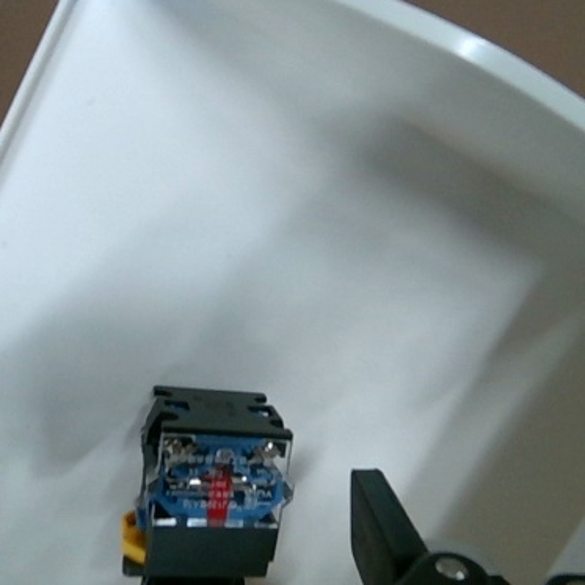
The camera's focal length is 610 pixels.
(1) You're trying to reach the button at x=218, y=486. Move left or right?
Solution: Right
